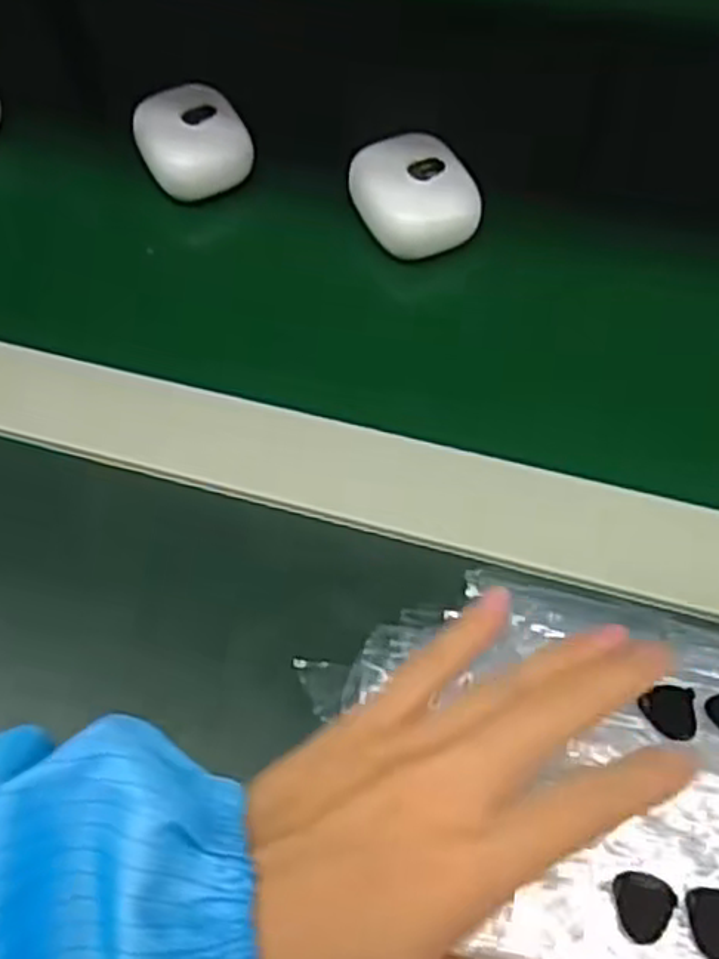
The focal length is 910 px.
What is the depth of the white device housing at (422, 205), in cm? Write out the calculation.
Endpoints: (349, 195), (481, 196)
Real span ~ 5.7 cm
Span in pixels = sqrt((481 - 349)**2 + (196 - 195)**2) = 132 px
Depth = focal length * real span / span in pixels = 910 * 5.7 / 132 = 39.3 cm
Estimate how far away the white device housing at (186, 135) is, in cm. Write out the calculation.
Endpoints: (167, 89), (219, 195)
Real span ~ 5.4 cm
Span in pixels = sqrt((219 - 167)**2 + (195 - 89)**2) = 118 px
Depth = focal length * real span / span in pixels = 910 * 5.4 / 118 = 41.6 cm
